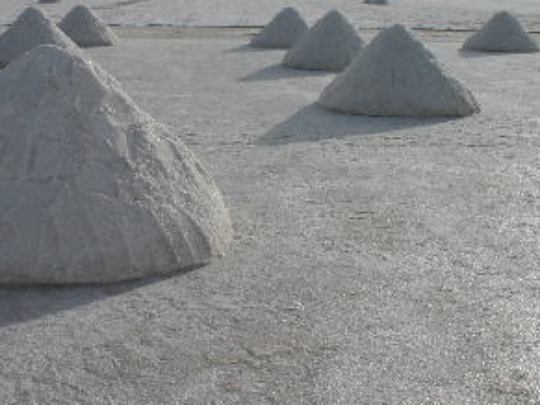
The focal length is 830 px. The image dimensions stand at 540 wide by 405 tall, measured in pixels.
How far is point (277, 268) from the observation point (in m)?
3.80

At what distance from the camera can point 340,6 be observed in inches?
1214

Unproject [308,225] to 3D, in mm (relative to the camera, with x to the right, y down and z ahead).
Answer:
(208, 121, 4477)

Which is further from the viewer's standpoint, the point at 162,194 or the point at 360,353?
the point at 162,194

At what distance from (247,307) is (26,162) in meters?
1.15

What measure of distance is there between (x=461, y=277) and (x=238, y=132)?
3.58m

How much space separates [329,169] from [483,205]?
121 cm

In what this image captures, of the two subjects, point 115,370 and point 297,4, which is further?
point 297,4

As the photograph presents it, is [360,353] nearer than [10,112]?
Yes

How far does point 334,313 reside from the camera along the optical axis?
10.9 feet

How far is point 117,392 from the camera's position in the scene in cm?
269

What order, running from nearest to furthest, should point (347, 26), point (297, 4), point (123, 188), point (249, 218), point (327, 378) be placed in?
1. point (327, 378)
2. point (123, 188)
3. point (249, 218)
4. point (347, 26)
5. point (297, 4)

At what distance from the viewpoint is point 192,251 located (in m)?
3.74

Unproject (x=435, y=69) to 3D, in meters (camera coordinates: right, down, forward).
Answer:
(1.63, -1.31, 8.10)

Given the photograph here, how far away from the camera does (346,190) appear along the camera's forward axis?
5219 millimetres

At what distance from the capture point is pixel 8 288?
11.4 ft

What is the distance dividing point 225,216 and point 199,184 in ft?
0.81

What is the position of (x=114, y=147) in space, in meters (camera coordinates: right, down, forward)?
(-0.69, -0.24, 3.65)

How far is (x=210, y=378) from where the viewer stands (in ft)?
9.17

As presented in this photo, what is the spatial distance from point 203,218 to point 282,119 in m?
3.99

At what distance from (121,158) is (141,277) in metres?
0.53

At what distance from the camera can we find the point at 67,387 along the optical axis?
2.72 metres

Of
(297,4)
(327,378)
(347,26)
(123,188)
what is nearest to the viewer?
(327,378)
